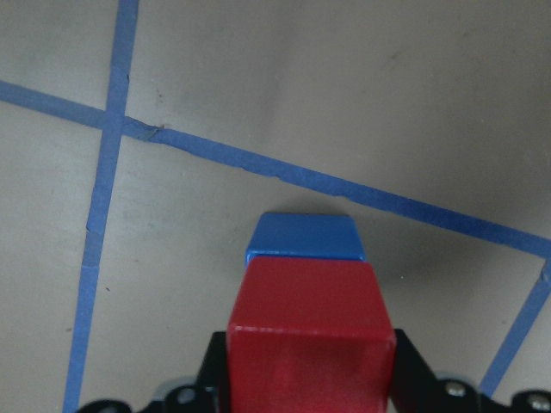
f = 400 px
Prompt: The blue block at pixel x=301, y=236: offset from the fingertips, in the hand frame?
Response: 1 mm to the left; 42 mm up; 24 mm forward.

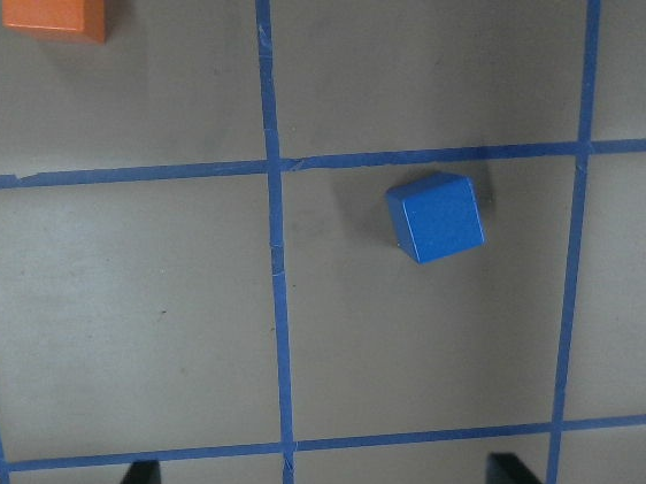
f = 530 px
Prompt: The blue block: offset from the fingertips, in the hand frame?
Response: 92 mm to the right; 76 mm up; 212 mm forward.

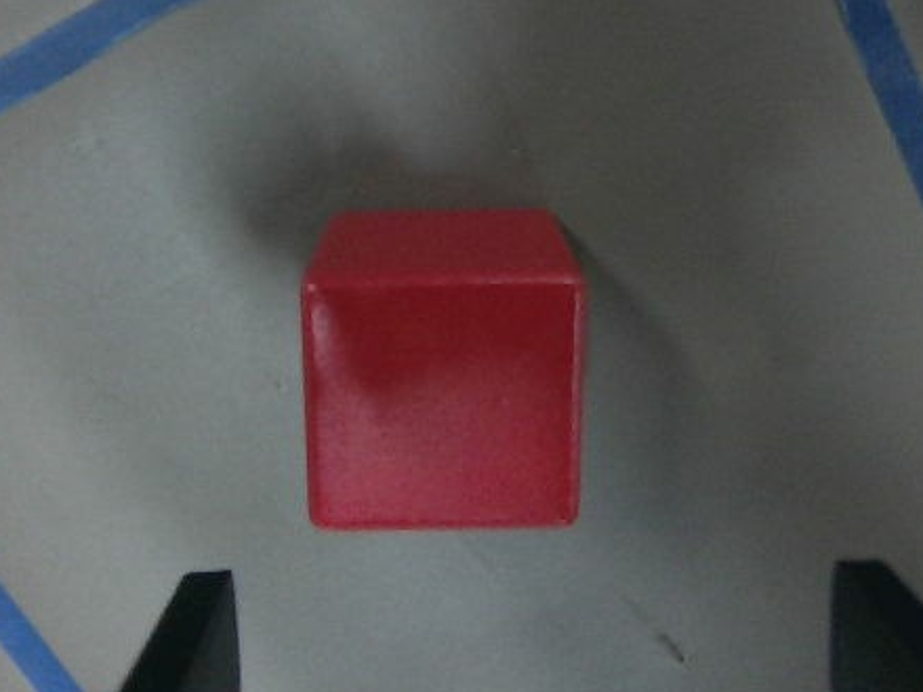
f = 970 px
Prompt: The red block: offset from the fingertips, in the hand frame?
Response: 14 mm to the left; 43 mm up; 10 mm forward.

